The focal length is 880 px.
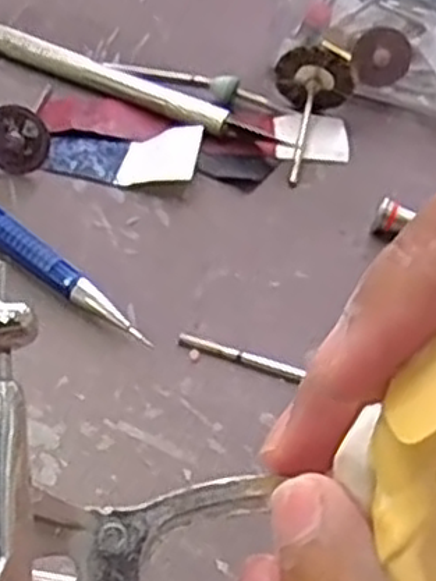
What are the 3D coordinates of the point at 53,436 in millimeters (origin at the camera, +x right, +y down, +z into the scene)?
(-35, 31, 183)

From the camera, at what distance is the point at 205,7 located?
0.334m

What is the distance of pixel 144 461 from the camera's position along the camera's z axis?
182 millimetres

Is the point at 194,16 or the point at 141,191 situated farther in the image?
the point at 194,16

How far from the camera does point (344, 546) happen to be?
128 mm

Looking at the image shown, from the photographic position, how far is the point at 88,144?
0.852 feet

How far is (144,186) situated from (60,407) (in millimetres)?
80

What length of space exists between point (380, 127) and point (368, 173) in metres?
0.027

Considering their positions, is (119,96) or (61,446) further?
(119,96)

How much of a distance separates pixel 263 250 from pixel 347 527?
0.384 ft

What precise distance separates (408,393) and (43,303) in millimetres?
111

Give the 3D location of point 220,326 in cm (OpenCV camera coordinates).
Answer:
(0.1, 0.9, 21.4)

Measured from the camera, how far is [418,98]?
0.294 metres

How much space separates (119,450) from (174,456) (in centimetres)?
1.2

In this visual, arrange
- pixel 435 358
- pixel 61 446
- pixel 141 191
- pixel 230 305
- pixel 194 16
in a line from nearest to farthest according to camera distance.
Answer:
1. pixel 435 358
2. pixel 61 446
3. pixel 230 305
4. pixel 141 191
5. pixel 194 16

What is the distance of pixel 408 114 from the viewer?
293 mm

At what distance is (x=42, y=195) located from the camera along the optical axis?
0.244m

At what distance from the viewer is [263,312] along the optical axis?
0.723 ft

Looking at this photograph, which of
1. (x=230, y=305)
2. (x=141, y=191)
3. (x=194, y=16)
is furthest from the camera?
(x=194, y=16)

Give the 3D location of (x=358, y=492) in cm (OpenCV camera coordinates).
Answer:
(2.2, 3.2, 13.7)

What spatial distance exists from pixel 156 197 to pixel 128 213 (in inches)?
0.42

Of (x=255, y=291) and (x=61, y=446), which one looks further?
(x=255, y=291)

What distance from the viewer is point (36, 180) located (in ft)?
0.812
